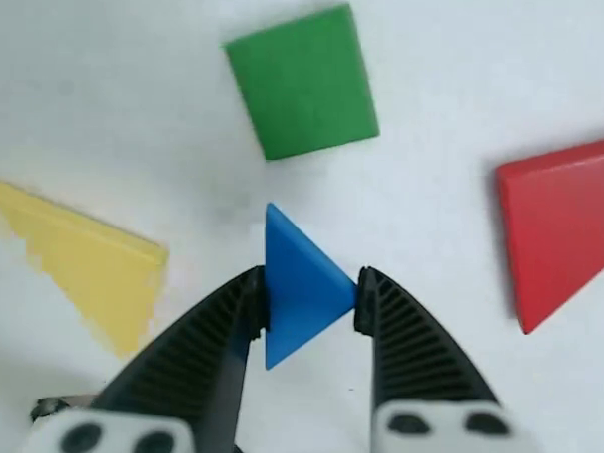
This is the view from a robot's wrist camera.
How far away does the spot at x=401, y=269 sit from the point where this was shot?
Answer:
Around 16.2 cm
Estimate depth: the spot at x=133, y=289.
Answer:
Around 17.6 cm
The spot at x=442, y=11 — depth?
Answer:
Around 11.8 cm
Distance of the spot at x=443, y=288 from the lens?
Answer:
Around 16.4 cm
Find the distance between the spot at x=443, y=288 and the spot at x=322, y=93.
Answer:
Around 8.5 cm
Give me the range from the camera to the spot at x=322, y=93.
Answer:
Around 12.5 cm
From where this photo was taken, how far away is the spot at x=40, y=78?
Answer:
Around 14.2 cm
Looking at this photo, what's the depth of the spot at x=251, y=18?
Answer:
Around 12.5 cm
